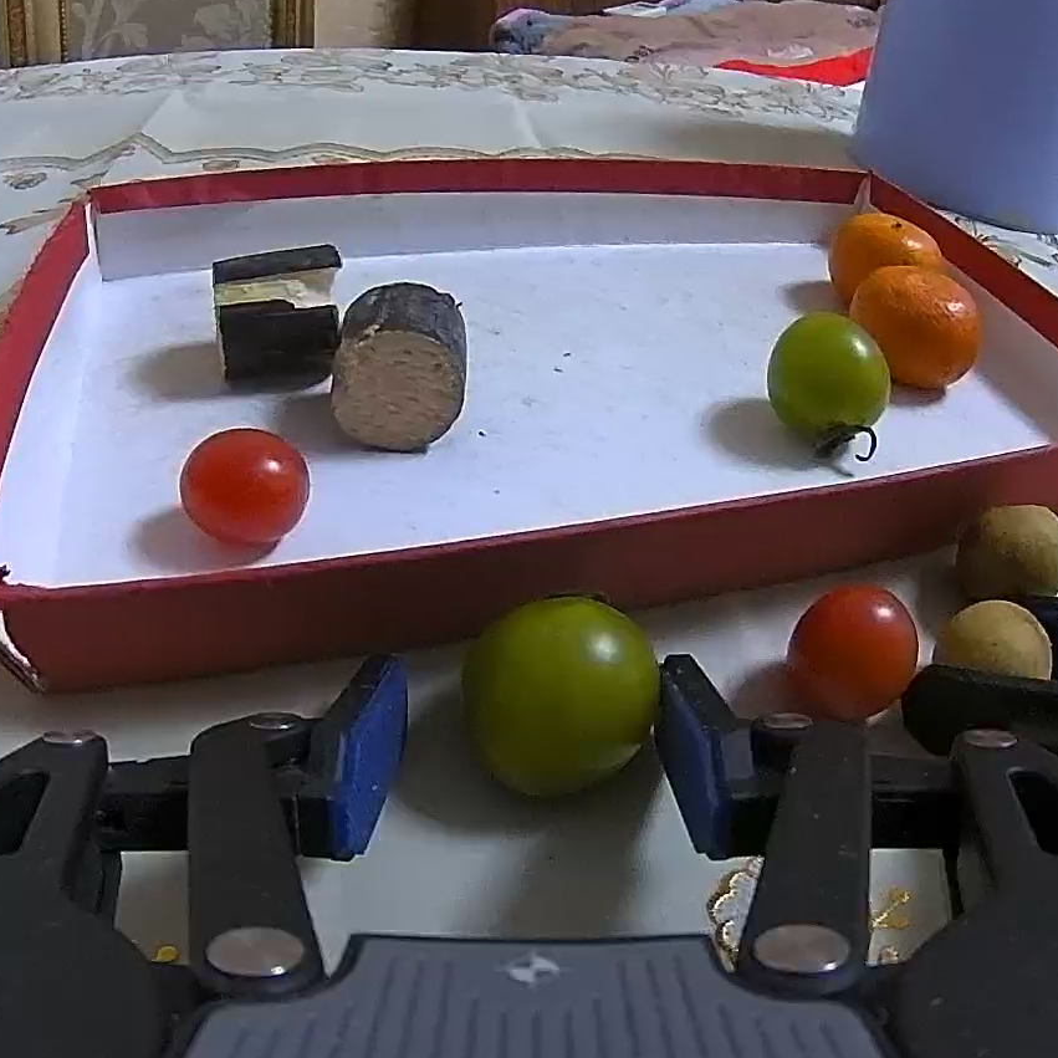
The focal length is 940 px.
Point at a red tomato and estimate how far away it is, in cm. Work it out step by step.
Position in the image: (245, 483)
Endpoints: (179, 487), (308, 487)
Apparent span = 308 - 179 = 129 px
True span ≈ 2.8 cm
Distance from the camera = focal length * true span / apparent span = 940 * 2.8 / 129 = 20.4 cm
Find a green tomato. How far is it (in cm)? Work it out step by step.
Position in the image: (563, 673)
Endpoints: (467, 713), (657, 675)
Apparent span = sqrt((657 - 467)^2 + (713 - 675)^2) = 194 px
True span ≈ 3.0 cm
Distance from the camera = focal length * true span / apparent span = 940 * 3.0 / 194 = 14.5 cm
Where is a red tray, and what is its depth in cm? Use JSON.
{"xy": [618, 454], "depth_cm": 23.9}
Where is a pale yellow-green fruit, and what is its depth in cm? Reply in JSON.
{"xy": [991, 634], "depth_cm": 16.8}
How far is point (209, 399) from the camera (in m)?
0.244
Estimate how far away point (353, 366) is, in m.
0.218
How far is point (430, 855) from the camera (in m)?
0.141
